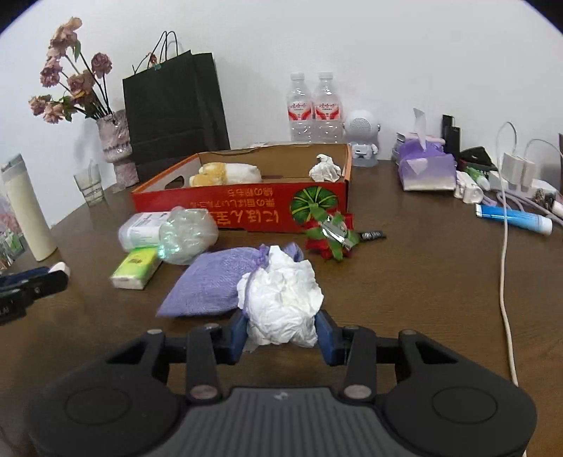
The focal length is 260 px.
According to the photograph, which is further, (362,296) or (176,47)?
(176,47)

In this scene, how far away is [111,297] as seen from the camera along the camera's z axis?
26.9 cm

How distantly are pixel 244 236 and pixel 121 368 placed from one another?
29.5 centimetres

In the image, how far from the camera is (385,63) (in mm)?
467

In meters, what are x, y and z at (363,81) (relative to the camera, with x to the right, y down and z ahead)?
(0.195, -0.414, 0.509)

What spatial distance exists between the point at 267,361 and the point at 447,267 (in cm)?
21.6

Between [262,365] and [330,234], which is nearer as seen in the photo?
[262,365]

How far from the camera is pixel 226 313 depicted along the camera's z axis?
0.768ft

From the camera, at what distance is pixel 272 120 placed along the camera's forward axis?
618mm

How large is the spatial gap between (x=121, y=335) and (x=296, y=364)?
0.177 metres

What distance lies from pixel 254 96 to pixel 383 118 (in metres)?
0.330

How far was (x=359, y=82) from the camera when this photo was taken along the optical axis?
51.4 centimetres

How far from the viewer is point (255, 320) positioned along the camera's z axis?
12.7cm

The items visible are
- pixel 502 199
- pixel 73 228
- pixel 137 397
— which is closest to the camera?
pixel 137 397

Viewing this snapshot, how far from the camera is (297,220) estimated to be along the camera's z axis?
327 mm

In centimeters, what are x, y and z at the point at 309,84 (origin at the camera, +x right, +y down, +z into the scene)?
(6.6, -40.9, 53.6)

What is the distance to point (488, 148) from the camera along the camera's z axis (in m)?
0.504
